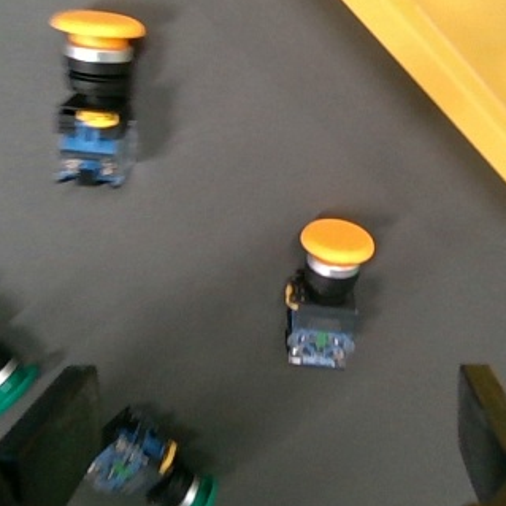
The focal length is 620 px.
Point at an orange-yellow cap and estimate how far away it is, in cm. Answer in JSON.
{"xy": [92, 29], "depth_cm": 26.5}
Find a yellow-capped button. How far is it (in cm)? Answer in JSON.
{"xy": [337, 240], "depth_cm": 32.5}
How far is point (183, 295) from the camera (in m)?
0.35
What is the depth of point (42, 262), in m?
0.33
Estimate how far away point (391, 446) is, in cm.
39.8
